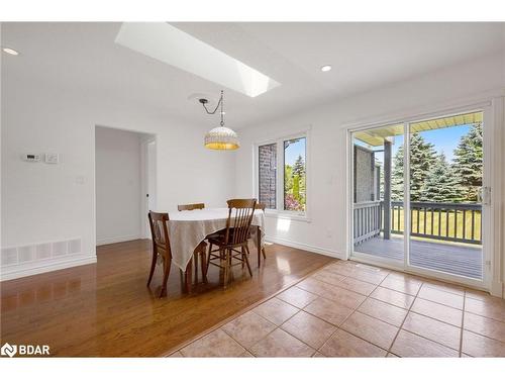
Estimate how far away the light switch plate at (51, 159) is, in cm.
288.3
